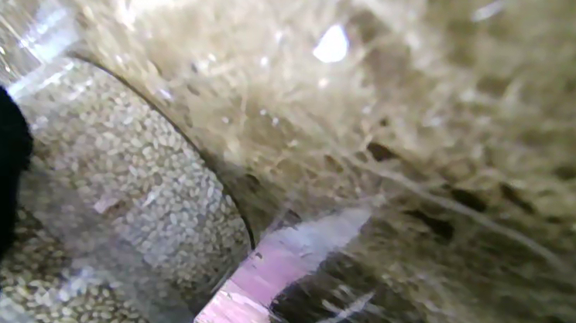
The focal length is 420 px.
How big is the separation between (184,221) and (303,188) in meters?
0.031

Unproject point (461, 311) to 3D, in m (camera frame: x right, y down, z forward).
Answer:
(0.031, 0.028, 0.079)

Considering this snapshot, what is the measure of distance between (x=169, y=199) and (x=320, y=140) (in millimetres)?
41

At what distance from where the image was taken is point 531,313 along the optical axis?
68mm

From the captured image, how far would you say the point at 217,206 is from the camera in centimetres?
10.0

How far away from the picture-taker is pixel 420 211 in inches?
2.65

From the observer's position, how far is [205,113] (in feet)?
0.282

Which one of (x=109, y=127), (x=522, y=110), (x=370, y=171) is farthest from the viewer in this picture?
(x=109, y=127)

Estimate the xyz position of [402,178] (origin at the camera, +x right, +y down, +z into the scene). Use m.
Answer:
(0.016, 0.003, 0.065)

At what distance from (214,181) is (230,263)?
23 mm

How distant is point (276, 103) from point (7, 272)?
0.190 feet

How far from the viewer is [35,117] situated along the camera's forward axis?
8.7 cm

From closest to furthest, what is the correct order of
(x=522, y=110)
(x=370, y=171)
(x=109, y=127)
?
(x=522, y=110), (x=370, y=171), (x=109, y=127)

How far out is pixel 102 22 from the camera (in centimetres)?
8.7

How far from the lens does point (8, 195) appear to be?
0.066 metres

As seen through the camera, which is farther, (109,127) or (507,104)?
(109,127)

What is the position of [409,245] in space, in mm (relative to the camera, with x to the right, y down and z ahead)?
(21, 15, 75)

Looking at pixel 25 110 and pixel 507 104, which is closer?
pixel 507 104

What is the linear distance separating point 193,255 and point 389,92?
0.202 ft

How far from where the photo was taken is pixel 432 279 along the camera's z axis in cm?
7.7

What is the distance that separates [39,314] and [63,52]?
0.067 metres

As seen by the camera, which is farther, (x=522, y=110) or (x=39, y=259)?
(x=39, y=259)

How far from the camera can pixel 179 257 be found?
9.4cm
